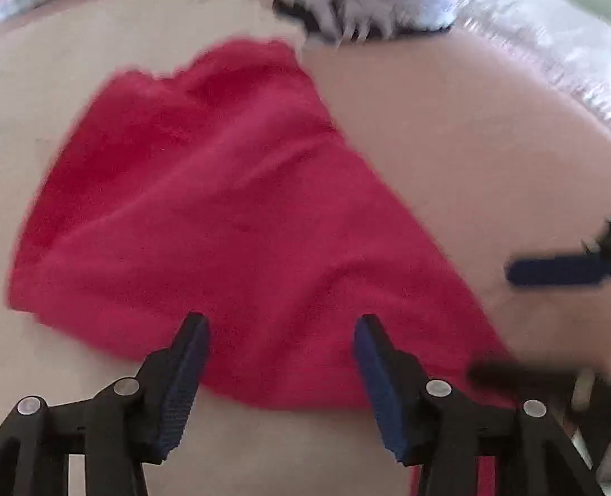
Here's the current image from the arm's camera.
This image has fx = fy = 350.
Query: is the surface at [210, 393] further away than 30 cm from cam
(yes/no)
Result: no
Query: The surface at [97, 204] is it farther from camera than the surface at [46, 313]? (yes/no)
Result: yes
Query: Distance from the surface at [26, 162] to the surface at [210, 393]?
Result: 17.0 cm
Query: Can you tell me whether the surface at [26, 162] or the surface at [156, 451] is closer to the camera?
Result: the surface at [156, 451]
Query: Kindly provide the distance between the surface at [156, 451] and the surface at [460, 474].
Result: 6.1 cm
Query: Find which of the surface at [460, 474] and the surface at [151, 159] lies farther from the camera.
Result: the surface at [151, 159]
